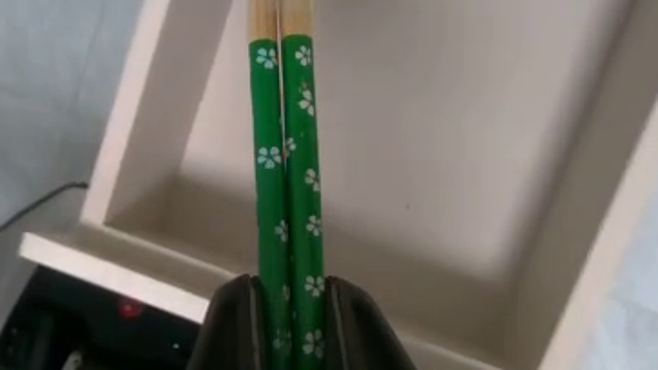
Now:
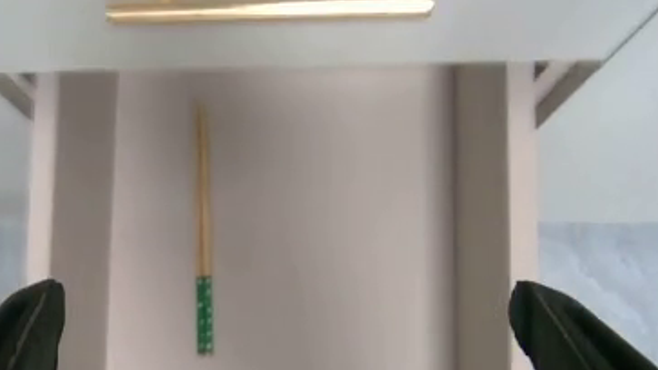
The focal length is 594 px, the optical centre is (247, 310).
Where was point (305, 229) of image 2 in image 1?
[449, 9]
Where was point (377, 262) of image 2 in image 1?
[512, 68]
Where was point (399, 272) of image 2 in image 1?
[529, 87]
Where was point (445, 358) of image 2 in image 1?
[539, 191]
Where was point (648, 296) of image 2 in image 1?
out of view
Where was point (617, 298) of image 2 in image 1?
out of view
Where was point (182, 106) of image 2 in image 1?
out of view
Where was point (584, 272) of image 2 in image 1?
out of view
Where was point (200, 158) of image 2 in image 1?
out of view
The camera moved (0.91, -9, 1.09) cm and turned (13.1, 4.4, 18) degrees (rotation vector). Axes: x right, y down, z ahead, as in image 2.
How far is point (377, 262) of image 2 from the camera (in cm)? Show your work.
Match in image 1: (512, 68)
Lens distortion: small
With the camera's turn undone = (512, 68) rotated by (-13.1, -4.4, -18) degrees = (384, 162)
Parallax in y = 162 − 262 = -100 px
Pixels from centre = 162 − 310 = -148 px
Depth = (focal length × move down − pixels from centre × move ahead) / parallax = (594 × (-9) − (-148) × 1.09) / (-100) = (-5346 − (-161.32)) / (-100) = -5184.68 / (-100) = 51.8 cm
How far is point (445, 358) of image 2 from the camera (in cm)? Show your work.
Match in image 1: (539, 191)
Lens distortion: small
With the camera's turn undone = (539, 191) rotated by (-13.1, -4.4, -18) degrees = (449, 256)
Parallax in y = 256 − 358 = -102 px
Pixels from centre = 256 − 310 = -54 px
Depth = (focal length × move down − pixels from centre × move ahead) / parallax = (594 × (-9) − (-54) × 1.09) / (-102) = (-5346 − (-58.86)) / (-102) = -5287.14 / (-102) = 51.8 cm
